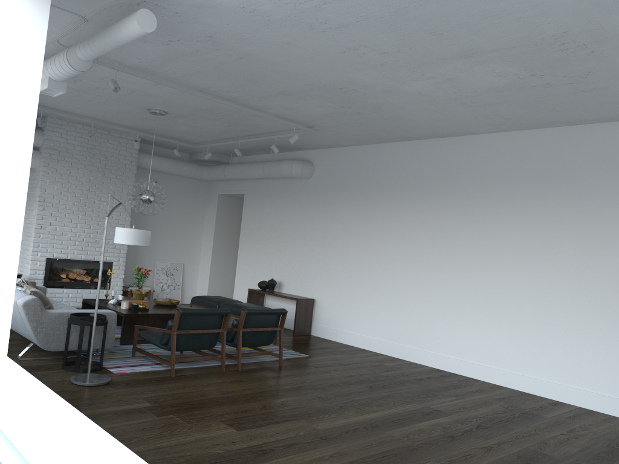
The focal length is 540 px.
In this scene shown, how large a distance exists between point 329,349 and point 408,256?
71.0 inches

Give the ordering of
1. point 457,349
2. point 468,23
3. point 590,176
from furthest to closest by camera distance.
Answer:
point 457,349 > point 590,176 > point 468,23

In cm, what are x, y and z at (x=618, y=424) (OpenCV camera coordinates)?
(313, 195, 542)

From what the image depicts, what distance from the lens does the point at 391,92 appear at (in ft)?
19.1

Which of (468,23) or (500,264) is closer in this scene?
(468,23)

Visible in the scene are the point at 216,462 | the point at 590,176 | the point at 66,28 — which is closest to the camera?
the point at 216,462

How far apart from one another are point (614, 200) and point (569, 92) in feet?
4.92

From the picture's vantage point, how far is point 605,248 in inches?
235

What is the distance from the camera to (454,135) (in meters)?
7.42

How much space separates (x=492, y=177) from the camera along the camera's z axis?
277 inches

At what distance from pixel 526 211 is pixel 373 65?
2943mm

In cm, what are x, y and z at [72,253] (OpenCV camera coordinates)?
(-413, 37, 936)

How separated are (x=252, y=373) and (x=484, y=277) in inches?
127

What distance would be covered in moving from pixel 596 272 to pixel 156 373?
4.92 meters

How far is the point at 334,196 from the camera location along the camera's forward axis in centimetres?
908

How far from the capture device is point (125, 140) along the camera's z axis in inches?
391

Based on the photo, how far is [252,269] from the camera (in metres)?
10.5

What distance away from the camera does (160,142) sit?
10.5m

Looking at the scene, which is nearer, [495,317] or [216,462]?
[216,462]

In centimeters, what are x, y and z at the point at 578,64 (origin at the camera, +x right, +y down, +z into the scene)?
(228, -142, 453)

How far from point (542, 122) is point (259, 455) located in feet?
16.5

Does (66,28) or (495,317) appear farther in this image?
(495,317)

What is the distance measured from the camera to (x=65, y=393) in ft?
14.9
